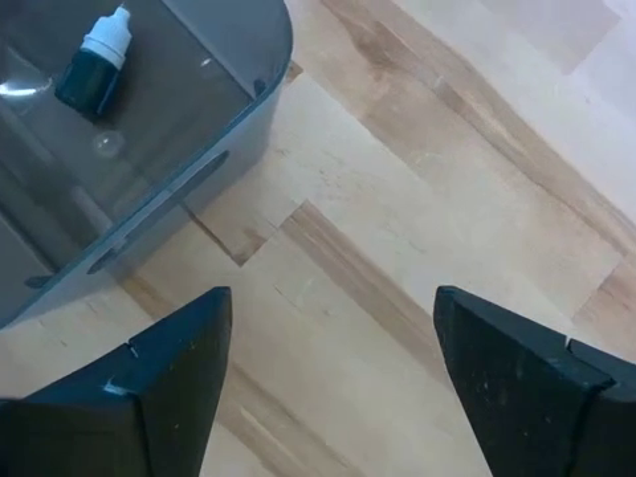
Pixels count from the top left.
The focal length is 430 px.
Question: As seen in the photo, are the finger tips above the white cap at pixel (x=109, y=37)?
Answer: No

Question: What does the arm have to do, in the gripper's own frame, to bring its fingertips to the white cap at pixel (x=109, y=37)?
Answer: Left: 3.8 inches / up: 2.9 inches / forward: 4.3 inches

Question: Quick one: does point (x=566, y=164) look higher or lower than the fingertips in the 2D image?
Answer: Higher

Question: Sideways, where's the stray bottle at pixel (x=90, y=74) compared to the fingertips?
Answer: Left: 4.0 inches

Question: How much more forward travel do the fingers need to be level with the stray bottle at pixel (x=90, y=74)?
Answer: 3.9 inches

